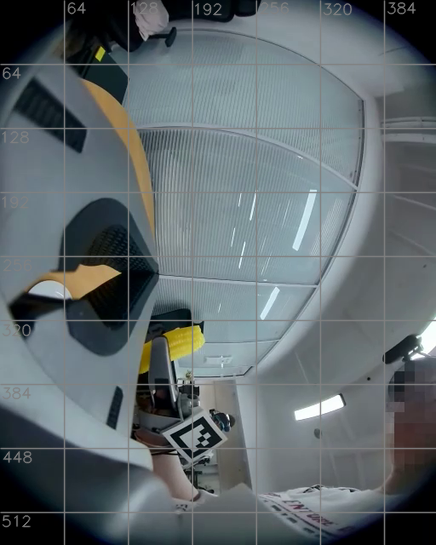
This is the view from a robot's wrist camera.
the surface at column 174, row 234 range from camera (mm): 859
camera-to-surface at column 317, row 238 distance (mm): 953
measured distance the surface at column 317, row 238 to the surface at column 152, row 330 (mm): 1646
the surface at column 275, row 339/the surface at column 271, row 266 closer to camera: surface at column 271, row 266
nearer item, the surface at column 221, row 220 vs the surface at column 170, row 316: surface at column 221, row 220
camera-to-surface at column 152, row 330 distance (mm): 975
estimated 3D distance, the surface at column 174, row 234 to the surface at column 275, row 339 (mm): 1990
